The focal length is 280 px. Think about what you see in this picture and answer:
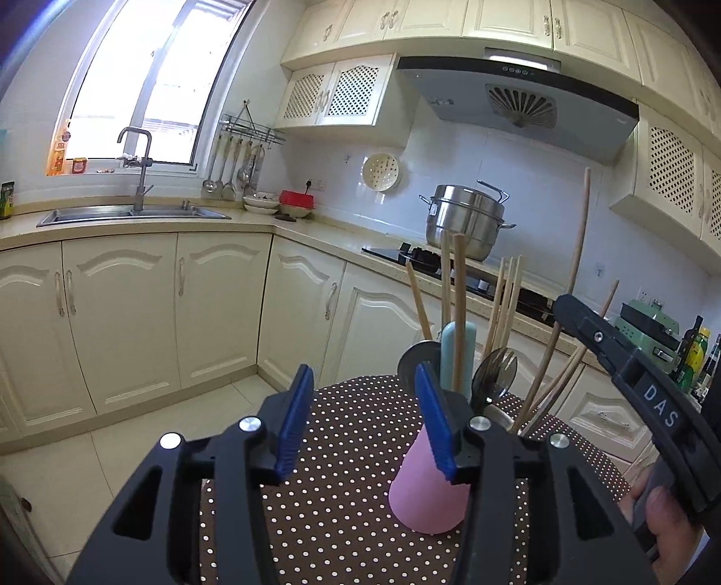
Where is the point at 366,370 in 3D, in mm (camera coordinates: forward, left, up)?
(908, -12, -232)

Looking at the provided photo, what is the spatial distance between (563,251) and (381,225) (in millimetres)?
905

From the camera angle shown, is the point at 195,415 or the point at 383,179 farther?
the point at 383,179

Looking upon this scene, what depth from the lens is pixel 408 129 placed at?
120.6 centimetres

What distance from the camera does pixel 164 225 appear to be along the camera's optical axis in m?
0.671

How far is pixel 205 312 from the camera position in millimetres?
929

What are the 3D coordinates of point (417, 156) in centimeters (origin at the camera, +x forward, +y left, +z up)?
(123.7, -27.7, 72.3)

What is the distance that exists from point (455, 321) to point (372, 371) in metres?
0.784

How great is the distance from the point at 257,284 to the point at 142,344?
54.1cm

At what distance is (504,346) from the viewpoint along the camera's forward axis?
0.205 m

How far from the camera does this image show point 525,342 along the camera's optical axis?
2.019 ft

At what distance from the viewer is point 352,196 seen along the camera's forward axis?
4.867 ft

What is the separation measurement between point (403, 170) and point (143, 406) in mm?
1598

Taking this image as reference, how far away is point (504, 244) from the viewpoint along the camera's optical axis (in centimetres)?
108.4

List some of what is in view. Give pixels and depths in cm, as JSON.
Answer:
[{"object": "cup", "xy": [425, 495], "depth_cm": 16.1}, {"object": "pale blue handle", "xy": [469, 346], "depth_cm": 14.8}]

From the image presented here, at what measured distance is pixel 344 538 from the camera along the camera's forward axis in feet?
0.505

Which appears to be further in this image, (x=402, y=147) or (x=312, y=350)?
(x=402, y=147)
